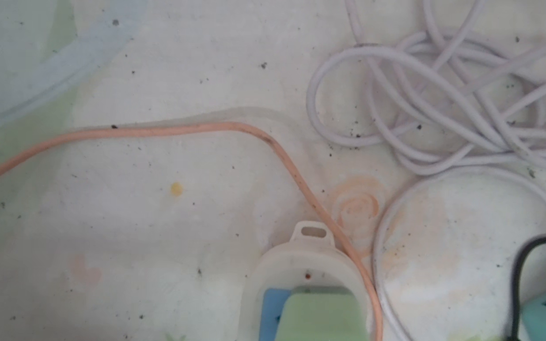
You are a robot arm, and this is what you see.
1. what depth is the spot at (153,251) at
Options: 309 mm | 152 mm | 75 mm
152 mm
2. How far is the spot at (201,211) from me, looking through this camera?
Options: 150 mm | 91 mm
150 mm
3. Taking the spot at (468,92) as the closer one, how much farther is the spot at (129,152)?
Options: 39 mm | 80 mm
39 mm
